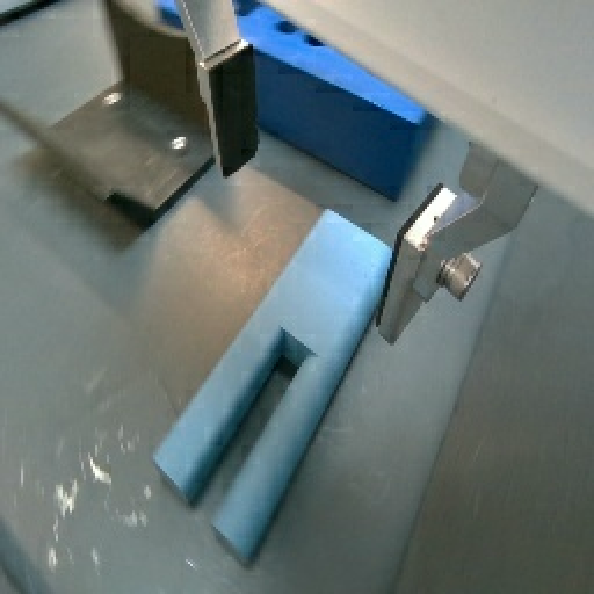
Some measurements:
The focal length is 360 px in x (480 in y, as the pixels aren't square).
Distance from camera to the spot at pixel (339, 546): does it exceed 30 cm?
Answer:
No
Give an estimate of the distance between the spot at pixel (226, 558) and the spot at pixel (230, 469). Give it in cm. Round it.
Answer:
About 3 cm
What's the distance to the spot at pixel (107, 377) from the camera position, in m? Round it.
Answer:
About 0.19 m
